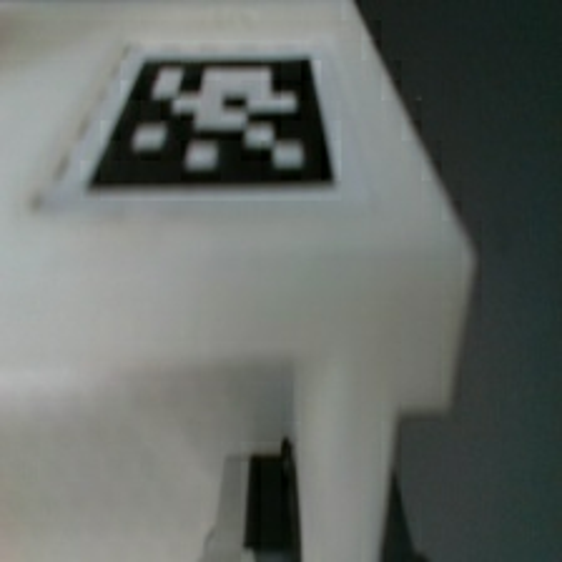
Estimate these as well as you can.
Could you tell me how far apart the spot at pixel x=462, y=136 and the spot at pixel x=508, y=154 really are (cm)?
Roughly 1.6 centimetres.
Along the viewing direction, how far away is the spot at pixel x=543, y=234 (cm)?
About 13.6 centimetres from the camera.
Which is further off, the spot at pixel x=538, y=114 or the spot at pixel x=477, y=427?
The spot at pixel x=477, y=427, it's more distant.
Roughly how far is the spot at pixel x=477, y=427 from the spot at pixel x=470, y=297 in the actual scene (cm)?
About 3.5 centimetres.
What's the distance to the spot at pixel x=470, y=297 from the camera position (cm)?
I'd say 14.1 centimetres.
